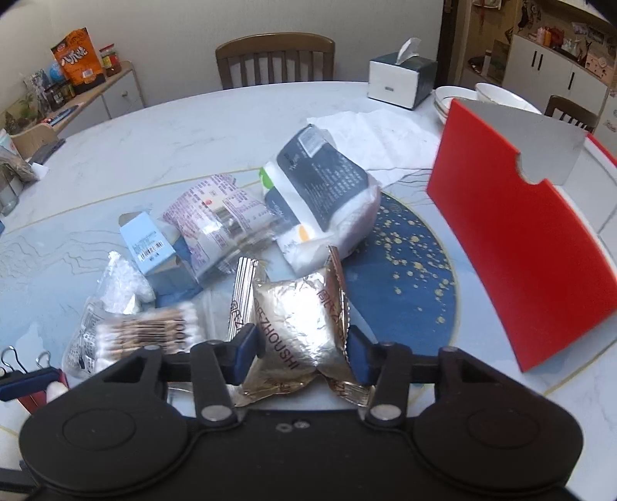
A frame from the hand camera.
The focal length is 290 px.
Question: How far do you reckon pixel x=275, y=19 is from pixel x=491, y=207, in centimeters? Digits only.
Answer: 109.4

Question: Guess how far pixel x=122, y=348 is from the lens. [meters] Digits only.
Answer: 0.141

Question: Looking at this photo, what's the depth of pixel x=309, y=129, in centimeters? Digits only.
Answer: 21.9

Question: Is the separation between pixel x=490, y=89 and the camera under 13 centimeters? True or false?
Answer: false

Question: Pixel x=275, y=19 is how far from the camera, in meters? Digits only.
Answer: 0.785

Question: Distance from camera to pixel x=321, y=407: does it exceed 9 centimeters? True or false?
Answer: true

